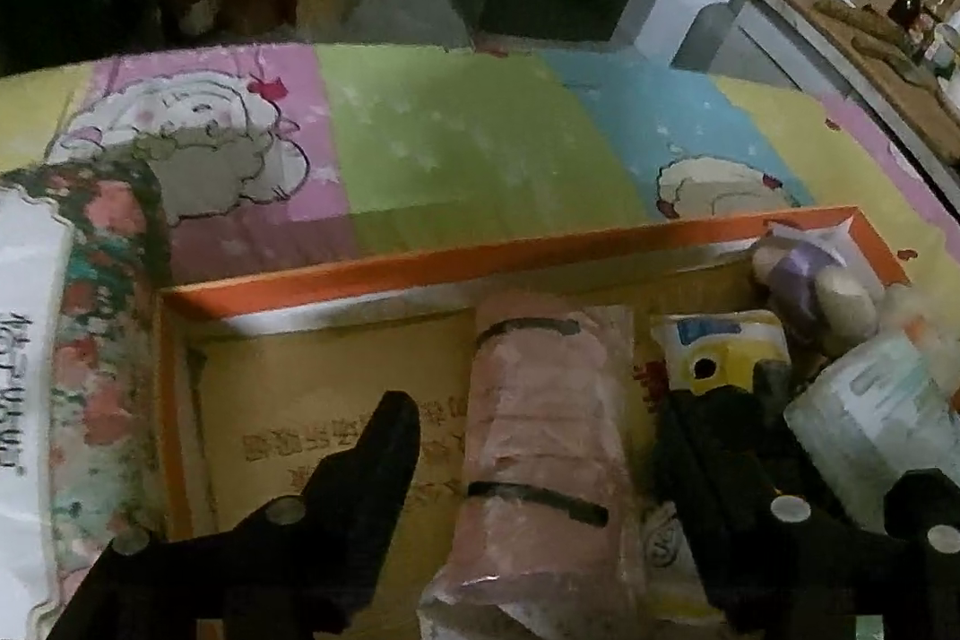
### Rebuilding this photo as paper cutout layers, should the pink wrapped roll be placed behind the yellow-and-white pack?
no

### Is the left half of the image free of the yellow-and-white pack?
yes

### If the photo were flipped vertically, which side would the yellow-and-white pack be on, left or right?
right

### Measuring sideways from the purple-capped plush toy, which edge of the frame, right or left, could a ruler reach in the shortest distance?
right

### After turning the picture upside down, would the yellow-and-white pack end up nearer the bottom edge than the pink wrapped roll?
yes

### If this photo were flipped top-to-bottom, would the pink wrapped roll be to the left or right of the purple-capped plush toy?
left

